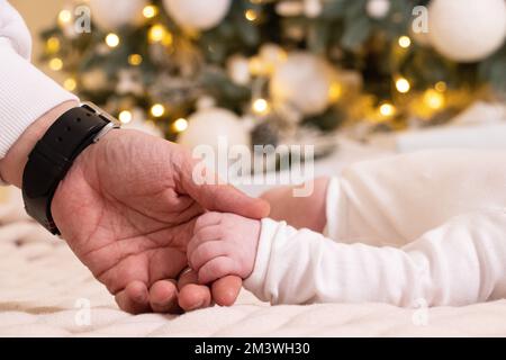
the black wristwatch near <60, 156> z distance from camera - 2.1 ft
the white ornament ball near <214, 129> z distance from camera - 4.2 ft
point <231, 143> z distance from camera - 4.2 ft
point <296, 30> z distance from camera - 4.7 ft
point <381, 77> z distance from camera - 5.0 ft
